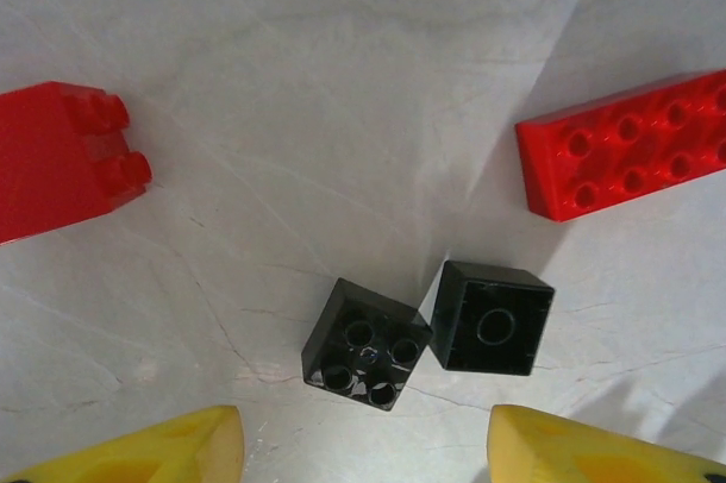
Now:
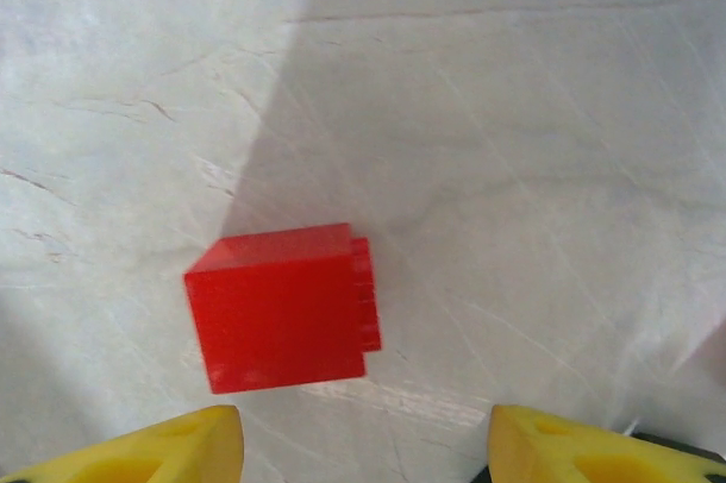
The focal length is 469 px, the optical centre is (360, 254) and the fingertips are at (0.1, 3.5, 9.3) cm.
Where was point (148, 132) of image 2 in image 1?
out of view
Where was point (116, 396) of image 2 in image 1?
out of view
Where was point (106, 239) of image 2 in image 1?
out of view
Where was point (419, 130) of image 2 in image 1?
out of view
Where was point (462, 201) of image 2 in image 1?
[213, 51]
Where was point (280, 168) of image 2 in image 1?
[14, 39]
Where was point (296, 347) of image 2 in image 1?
[31, 190]
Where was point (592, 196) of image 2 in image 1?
[338, 29]
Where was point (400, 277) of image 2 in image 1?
[173, 140]
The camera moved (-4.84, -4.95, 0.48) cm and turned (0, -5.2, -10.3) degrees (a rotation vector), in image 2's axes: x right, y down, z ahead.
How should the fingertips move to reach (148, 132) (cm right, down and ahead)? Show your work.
Match in image 1: out of view, so can't triangulate
Depth by eye ≈ 12.5 cm
Right of the camera = (x − centre x) × depth ÷ focal length = (148 − 360) × 12.5 ÷ 469 = -5.7 cm
Down from the camera = (y − centre y) × depth ÷ focal length = (132 − 254) × 12.5 ÷ 469 = -3.3 cm
Offset = (right, down, depth) − fingertips = (-5.7, -3.3, 12.5) − (0.1, 3.5, 9.3) = (-5.8, -6.8, 3.2) cm
Would closing now pinch that exact spot? no
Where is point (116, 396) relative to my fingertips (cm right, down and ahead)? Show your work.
Match in image 1: out of view, so can't triangulate
Depth by eye ≈ 14.8 cm
Right of the camera = (x − centre x) × depth ÷ focal length = (116 − 360) × 14.8 ÷ 469 = -7.7 cm
Down from the camera = (y − centre y) × depth ÷ focal length = (396 − 254) × 14.8 ÷ 469 = 4.5 cm
Offset = (right, down, depth) − fingertips = (-7.7, 4.5, 14.8) − (0.1, 3.5, 9.3) = (-7.8, 1.0, 5.5) cm
Would closing now pinch that exact spot? no
